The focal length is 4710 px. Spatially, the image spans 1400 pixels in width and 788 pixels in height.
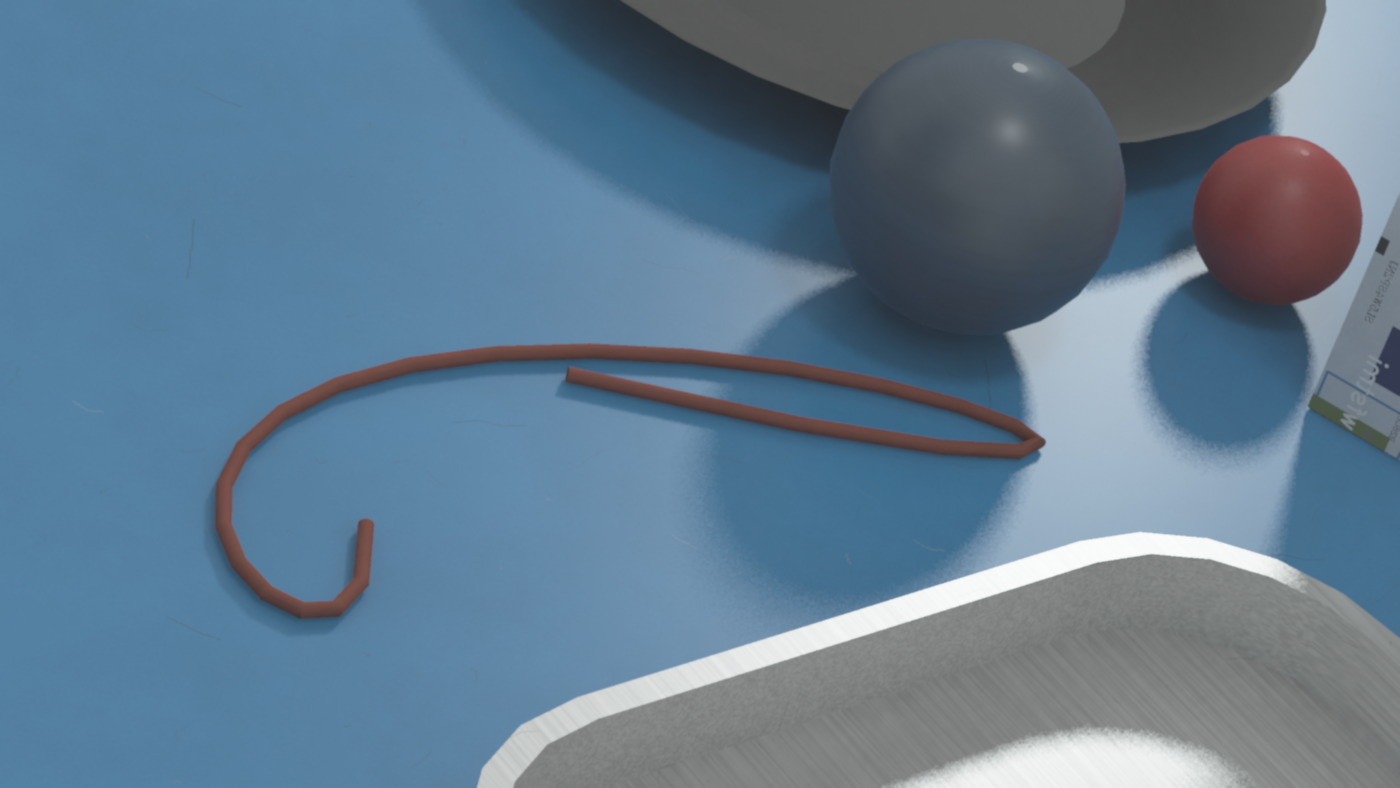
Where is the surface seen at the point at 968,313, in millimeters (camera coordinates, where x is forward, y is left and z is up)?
(1045, -60, 18)

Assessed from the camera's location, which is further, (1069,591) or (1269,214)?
(1269,214)

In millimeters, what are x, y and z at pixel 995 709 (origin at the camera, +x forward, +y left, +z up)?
(969, -61, -65)

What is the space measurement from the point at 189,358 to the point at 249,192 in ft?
0.209

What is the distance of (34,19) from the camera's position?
1077mm

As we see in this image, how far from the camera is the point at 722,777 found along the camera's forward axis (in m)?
0.932

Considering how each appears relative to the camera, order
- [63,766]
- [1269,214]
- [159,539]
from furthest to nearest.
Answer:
1. [1269,214]
2. [159,539]
3. [63,766]

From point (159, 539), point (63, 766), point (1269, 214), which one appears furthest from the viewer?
point (1269, 214)

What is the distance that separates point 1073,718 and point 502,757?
5.63 inches

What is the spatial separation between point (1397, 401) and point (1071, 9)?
0.544 ft

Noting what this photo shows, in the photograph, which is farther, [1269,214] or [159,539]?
[1269,214]

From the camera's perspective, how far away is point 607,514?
99.1 centimetres

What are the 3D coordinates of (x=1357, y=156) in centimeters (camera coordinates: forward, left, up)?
(117.7, -16.4, 5.9)

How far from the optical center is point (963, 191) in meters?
1.029

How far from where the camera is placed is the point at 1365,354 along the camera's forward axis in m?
1.071

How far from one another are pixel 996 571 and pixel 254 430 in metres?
0.156

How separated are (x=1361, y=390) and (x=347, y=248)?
234mm

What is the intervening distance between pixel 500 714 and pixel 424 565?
4.4cm

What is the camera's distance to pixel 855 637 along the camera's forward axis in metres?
0.942

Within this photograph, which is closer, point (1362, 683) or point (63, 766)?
point (63, 766)

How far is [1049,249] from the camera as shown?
1036mm

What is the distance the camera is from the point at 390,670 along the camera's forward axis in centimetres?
93.6

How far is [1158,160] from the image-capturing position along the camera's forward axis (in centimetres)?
115.2
